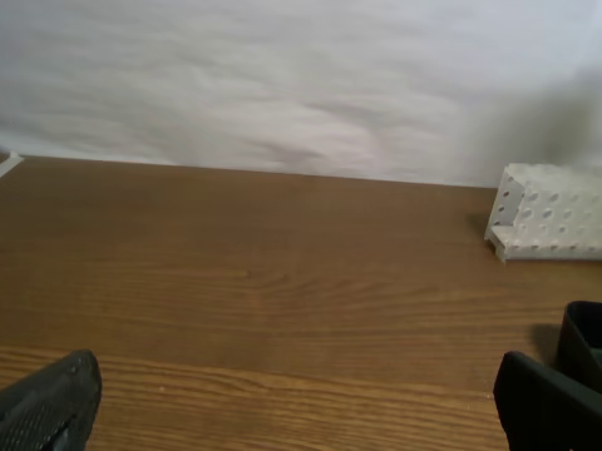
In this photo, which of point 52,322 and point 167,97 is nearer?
point 52,322

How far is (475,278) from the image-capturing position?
420mm

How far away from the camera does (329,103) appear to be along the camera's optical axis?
1.929ft

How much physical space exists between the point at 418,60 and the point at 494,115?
0.136 meters

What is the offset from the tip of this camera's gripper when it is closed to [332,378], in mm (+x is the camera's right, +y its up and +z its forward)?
(25, -79, 208)

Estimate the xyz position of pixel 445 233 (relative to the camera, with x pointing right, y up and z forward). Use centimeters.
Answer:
(17.7, -1.0, 49.8)

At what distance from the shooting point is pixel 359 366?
1.032 ft

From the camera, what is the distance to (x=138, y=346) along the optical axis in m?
0.324

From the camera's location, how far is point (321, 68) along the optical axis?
56.6 centimetres

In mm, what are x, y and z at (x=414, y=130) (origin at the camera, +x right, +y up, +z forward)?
(165, 138, 595)

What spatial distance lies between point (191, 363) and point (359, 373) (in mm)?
129

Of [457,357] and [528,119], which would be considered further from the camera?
[528,119]

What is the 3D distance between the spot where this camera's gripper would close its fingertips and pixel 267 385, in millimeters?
218

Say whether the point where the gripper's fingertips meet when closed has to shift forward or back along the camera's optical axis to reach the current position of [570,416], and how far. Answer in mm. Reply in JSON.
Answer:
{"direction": "back", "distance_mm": 26}

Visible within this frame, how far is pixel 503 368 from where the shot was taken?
95mm

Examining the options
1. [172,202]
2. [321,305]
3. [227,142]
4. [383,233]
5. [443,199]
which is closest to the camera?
[321,305]

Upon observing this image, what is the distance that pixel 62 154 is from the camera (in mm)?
666

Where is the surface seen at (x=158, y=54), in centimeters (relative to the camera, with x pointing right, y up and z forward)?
(-20.4, 24.5, 57.6)

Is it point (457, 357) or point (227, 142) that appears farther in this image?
point (227, 142)

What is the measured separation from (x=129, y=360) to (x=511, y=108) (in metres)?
0.564

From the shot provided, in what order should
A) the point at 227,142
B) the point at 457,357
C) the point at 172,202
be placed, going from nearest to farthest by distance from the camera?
the point at 457,357 → the point at 172,202 → the point at 227,142

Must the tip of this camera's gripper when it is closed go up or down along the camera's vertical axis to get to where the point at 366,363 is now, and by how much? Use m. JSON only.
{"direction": "down", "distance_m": 0.072}

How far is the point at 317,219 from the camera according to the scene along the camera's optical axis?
0.515 metres

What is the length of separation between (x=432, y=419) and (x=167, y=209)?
0.392 metres

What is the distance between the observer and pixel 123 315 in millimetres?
353

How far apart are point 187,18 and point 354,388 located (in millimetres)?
514

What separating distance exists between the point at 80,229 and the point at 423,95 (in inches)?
18.85
